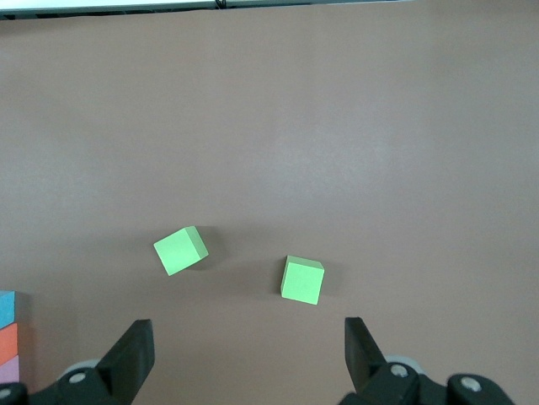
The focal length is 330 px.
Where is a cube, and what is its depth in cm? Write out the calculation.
Position in the image: (304, 273)
Opposite edges: (298, 300), (306, 259)
Size in pixels = sqrt((306 - 298)^2 + (300 - 259)^2) = 42 px
Physical size: about 6.8 cm
Depth = focal length * physical size / size in pixels = 330 * 6.8 / 42 = 53.4 cm
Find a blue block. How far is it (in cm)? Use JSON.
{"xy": [6, 295], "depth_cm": 58.3}
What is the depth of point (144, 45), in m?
0.578
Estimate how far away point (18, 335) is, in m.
0.602
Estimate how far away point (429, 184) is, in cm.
57.9
